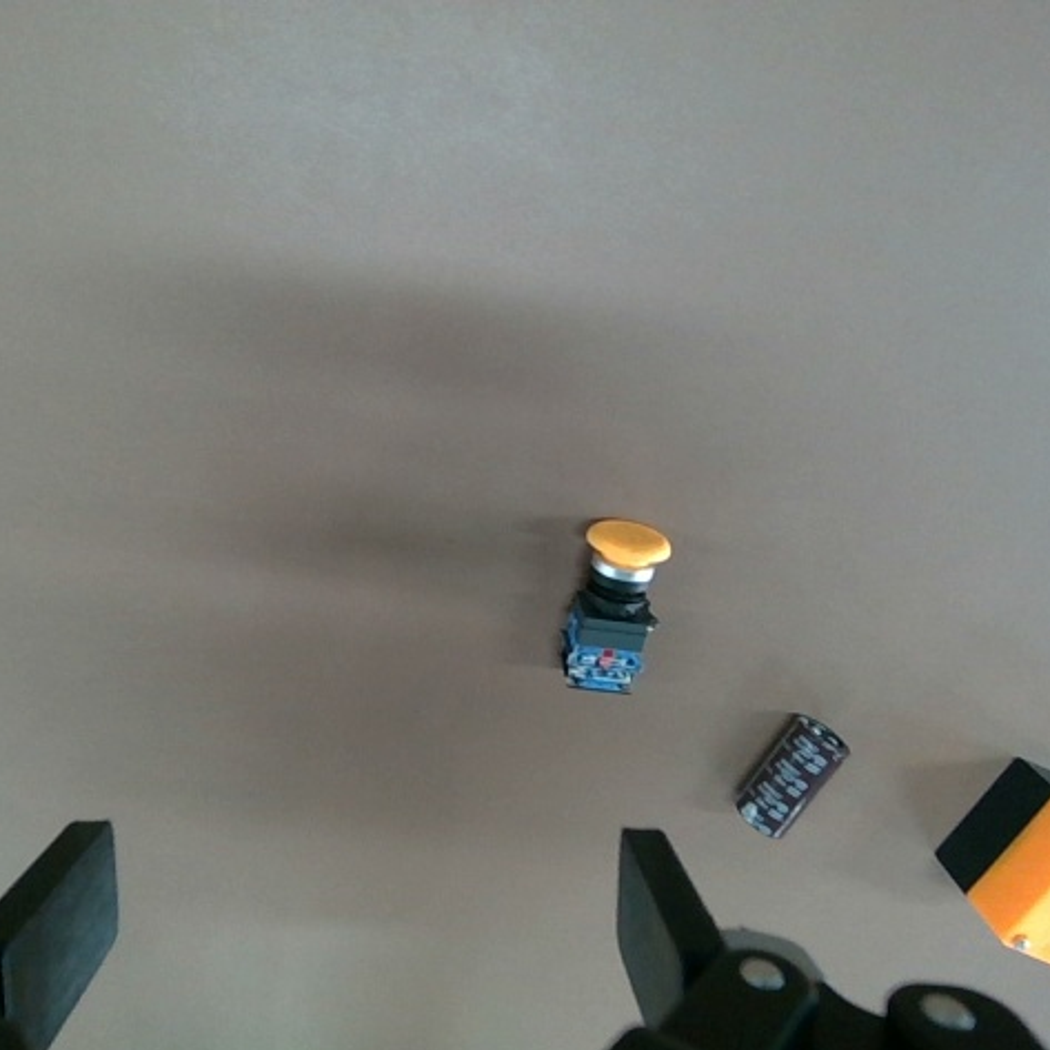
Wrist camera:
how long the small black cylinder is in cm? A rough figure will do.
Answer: 7
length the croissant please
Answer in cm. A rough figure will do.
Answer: Croissant not found
